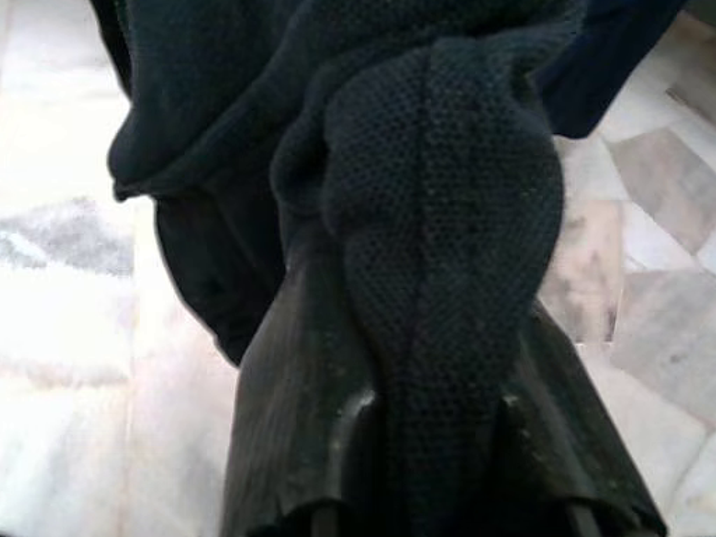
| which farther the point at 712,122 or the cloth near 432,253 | The point at 712,122 |
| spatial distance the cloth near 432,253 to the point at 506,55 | 2.3 centimeters |
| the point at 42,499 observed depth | 66.6 centimeters |
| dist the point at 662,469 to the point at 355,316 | 94.0 centimeters |
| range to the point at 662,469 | 83.8 centimeters |
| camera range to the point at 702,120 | 126.6 centimeters |
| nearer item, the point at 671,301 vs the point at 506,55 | The point at 506,55 |
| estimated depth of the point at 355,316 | 6.2 centimeters |
